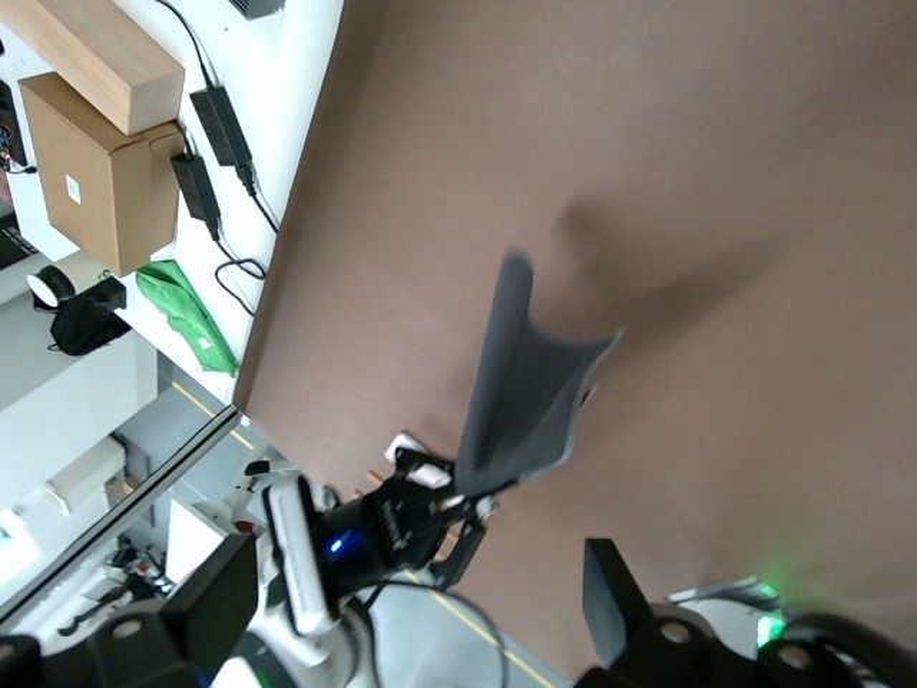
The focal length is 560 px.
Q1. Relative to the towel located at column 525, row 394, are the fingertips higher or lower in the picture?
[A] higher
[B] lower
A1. B

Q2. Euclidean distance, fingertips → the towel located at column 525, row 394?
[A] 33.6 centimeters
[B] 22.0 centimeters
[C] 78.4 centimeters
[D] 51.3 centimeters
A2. A

